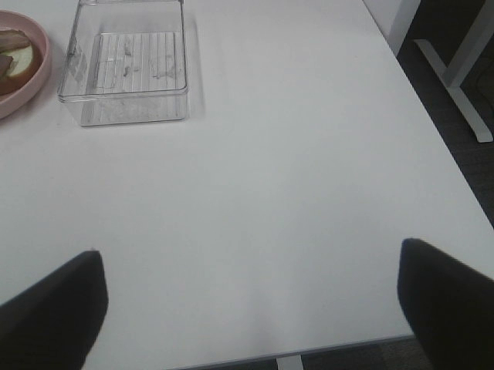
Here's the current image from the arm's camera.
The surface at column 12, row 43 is 2.5 centimetres above the table.
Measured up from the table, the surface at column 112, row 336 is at 0.0 centimetres.
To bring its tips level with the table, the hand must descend 21.6 centimetres.
